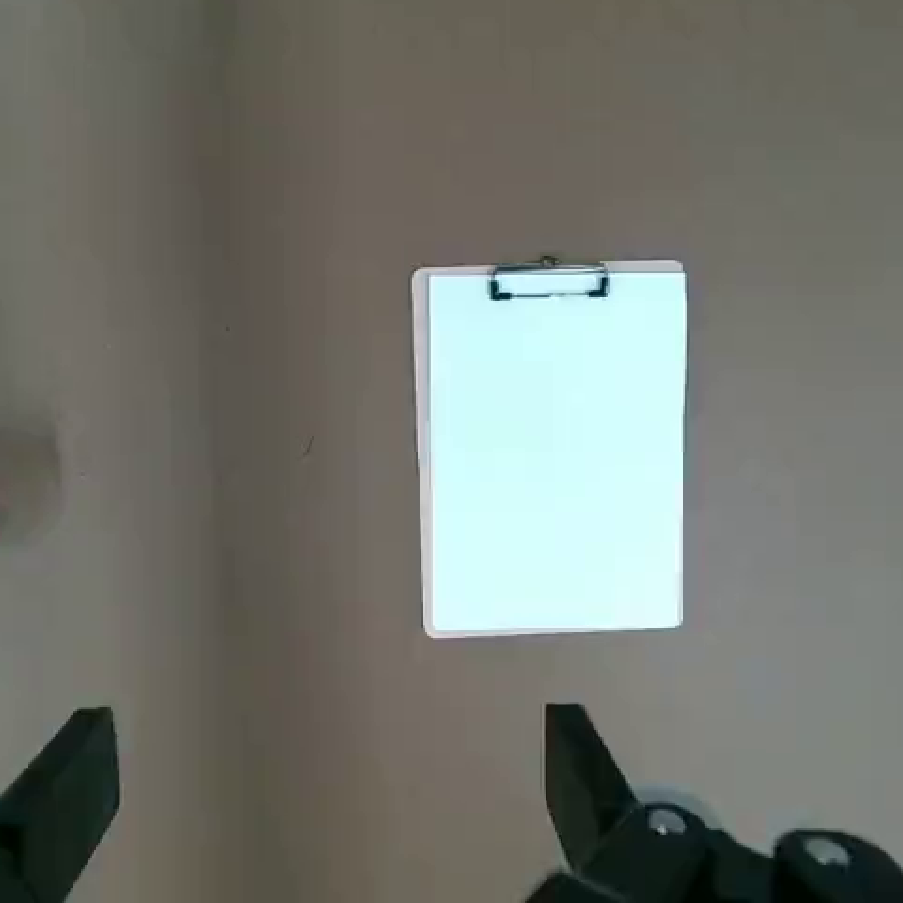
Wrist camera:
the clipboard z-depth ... 24 inches
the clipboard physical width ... 9 inches
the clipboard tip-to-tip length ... 12 inches
